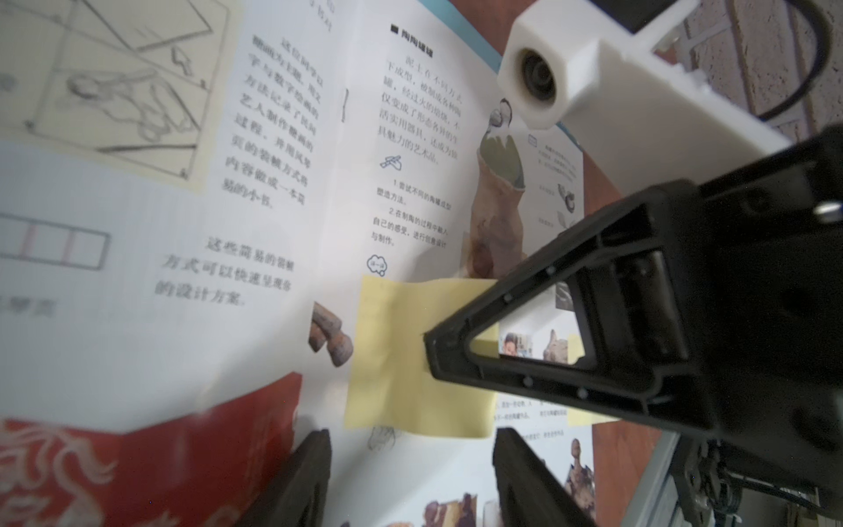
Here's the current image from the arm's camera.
the used sticky note near x=397, y=365 camera range: 10.9 cm
the used sticky note near x=397, y=365 alignment move from the gripper axis: left: 0.7 cm, up: 0.8 cm
